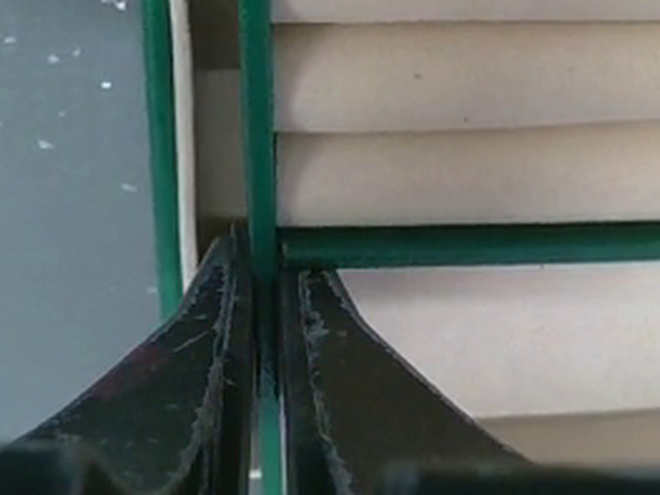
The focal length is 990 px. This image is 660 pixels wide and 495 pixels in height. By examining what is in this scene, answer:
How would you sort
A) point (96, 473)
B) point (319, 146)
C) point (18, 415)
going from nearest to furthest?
point (96, 473), point (319, 146), point (18, 415)

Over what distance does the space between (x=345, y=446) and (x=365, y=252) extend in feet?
0.164

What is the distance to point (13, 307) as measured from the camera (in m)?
0.232

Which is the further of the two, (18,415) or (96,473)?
(18,415)

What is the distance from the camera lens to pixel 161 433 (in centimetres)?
8.1

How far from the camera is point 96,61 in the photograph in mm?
198

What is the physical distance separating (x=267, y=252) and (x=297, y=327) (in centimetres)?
1.8

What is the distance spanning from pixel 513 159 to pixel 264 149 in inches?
1.23

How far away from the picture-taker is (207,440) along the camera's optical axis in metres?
0.081

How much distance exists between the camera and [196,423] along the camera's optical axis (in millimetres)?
84

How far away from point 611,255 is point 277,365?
0.177 ft

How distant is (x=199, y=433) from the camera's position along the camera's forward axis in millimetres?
81

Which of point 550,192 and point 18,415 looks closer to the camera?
point 550,192

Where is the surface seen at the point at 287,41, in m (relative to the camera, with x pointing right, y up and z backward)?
(-0.005, 0.023, -0.110)

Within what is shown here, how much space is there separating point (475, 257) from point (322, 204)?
0.021m

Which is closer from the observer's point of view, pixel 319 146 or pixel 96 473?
pixel 96 473

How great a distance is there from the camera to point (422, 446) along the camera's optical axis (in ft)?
0.260

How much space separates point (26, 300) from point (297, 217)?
5.01 inches

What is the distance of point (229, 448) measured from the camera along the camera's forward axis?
3.08 inches

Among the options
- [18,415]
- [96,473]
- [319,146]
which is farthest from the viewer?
[18,415]

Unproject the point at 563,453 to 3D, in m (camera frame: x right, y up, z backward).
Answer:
(0.041, -0.036, -0.179)

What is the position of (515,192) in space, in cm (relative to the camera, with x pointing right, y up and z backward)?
(2.3, 0.7, -12.4)

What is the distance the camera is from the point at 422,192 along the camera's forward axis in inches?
4.85
